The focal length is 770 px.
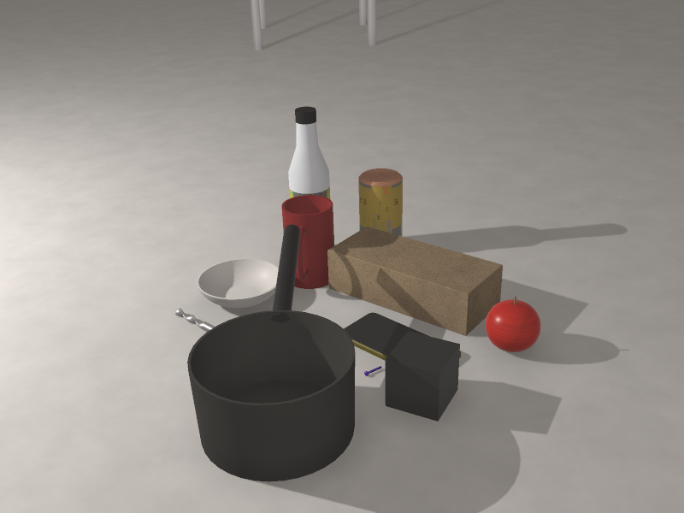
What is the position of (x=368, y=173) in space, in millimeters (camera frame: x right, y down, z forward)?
(41, -124, 1151)

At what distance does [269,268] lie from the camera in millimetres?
1098

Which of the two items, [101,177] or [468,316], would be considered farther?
[101,177]

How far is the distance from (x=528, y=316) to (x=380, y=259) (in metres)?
0.222

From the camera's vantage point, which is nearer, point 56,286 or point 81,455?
point 81,455

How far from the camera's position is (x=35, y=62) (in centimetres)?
247.6

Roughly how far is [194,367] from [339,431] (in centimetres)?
16.3

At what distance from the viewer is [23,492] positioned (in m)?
0.746

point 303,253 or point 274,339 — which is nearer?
point 274,339

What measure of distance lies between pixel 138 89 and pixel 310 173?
1.211 m

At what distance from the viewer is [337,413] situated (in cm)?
75.0

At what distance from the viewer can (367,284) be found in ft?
3.413

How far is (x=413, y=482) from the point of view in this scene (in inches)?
29.24

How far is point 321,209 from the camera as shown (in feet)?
3.617

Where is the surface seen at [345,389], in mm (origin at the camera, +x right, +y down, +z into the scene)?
(4, 131, 753)

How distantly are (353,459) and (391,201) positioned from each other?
1.519 ft

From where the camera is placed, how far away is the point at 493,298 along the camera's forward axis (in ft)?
3.320
